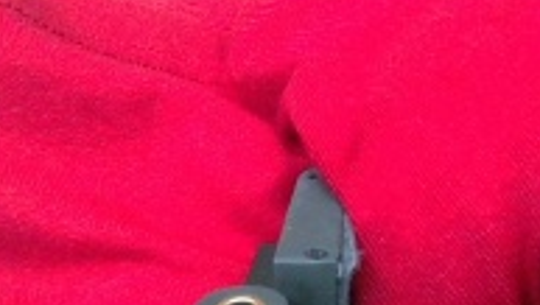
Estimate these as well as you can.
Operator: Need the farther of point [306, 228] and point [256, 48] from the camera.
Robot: Point [256, 48]
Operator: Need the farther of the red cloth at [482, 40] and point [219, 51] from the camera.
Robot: Point [219, 51]
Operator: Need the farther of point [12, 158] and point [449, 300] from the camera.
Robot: Point [12, 158]
